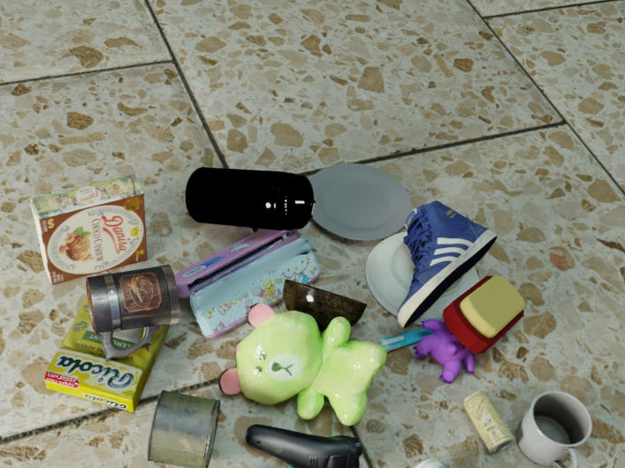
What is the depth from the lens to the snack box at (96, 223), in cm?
112.9
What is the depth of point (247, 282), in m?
1.15
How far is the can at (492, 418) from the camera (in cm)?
110.2
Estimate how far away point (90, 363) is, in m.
1.07
